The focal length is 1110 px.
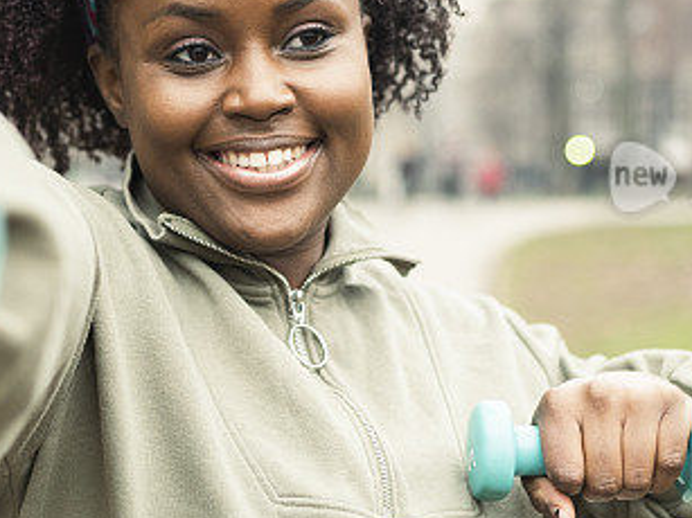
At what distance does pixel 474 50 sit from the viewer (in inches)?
1822

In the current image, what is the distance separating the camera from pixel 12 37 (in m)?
1.76

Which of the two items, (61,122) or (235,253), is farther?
(61,122)

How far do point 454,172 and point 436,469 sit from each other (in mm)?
31775

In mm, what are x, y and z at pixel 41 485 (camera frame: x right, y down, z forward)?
(-365, 271, 1317)

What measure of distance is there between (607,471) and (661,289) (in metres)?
12.9

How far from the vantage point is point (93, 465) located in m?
1.34

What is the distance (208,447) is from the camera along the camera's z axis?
1.32 m

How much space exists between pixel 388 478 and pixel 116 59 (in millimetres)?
708

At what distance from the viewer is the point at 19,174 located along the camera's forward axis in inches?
36.1

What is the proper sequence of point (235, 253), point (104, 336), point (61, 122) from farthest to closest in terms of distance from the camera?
1. point (61, 122)
2. point (235, 253)
3. point (104, 336)

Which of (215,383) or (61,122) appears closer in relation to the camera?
(215,383)

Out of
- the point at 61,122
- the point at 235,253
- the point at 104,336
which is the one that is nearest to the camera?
the point at 104,336

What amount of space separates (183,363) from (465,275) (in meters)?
13.4

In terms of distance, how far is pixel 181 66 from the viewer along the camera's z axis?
148 cm

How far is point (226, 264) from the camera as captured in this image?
4.99 feet

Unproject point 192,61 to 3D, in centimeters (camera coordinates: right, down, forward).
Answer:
(-21, -27, 148)

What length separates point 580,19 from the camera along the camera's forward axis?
4259cm

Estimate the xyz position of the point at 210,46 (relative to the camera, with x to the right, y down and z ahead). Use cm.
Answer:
(-18, -29, 148)

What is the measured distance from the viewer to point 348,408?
1509 mm

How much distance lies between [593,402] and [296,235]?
46 cm

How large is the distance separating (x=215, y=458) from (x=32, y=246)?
0.51 meters
